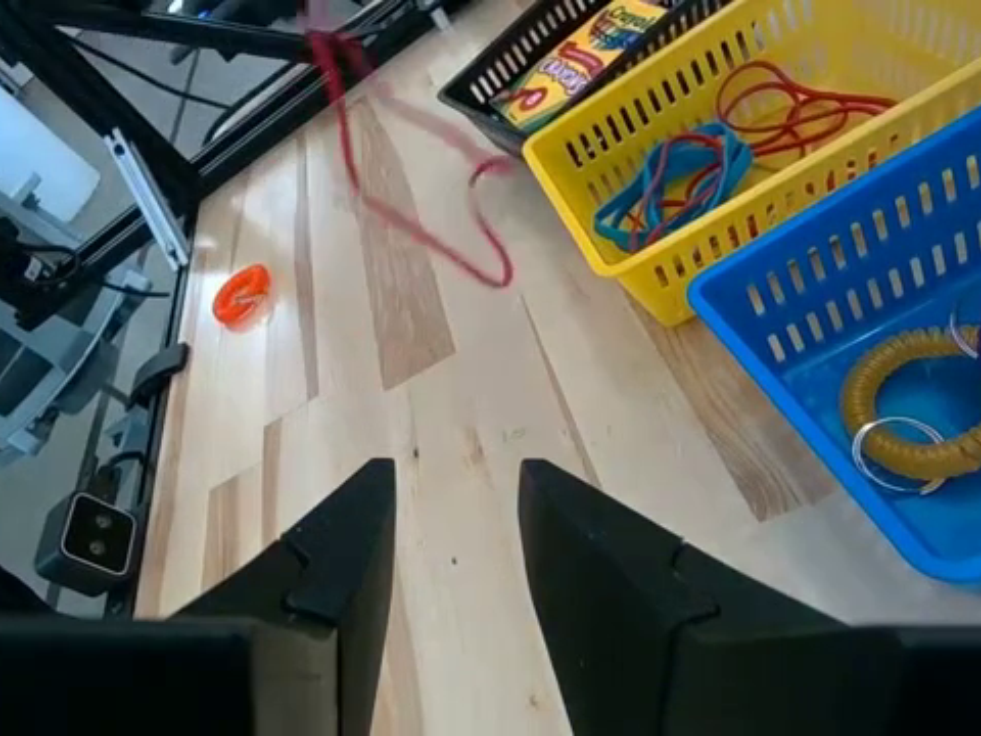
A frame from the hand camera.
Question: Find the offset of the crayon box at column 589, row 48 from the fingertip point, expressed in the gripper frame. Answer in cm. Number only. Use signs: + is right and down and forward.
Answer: [+9.8, -9.6, +32.2]

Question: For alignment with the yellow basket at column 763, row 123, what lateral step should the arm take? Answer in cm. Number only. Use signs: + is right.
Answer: +16.0

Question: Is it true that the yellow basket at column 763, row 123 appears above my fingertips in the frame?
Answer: yes

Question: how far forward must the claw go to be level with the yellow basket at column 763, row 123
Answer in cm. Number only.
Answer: 23.4

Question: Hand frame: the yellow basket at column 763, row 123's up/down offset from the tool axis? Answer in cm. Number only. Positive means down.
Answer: -5.6

